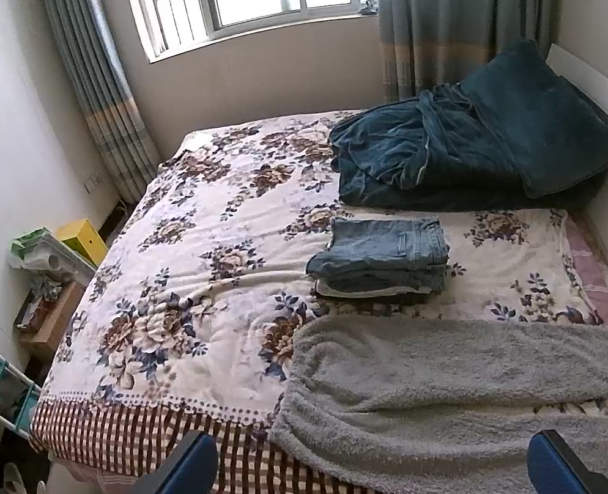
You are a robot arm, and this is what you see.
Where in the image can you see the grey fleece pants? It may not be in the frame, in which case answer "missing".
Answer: (449, 397)
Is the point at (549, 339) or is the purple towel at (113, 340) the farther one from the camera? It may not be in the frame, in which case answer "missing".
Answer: missing
